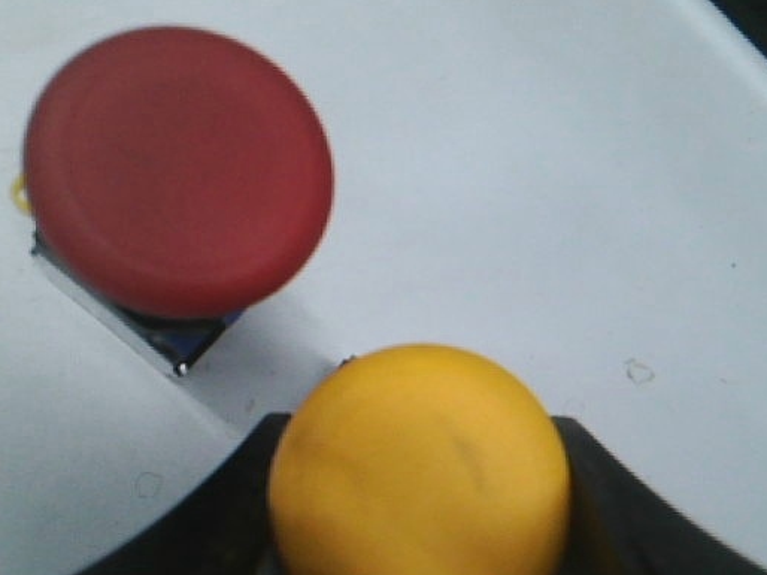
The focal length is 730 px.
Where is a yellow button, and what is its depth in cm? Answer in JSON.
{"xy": [421, 469], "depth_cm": 9.5}
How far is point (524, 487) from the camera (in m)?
0.097
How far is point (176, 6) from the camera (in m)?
0.180
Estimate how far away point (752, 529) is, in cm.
20.8
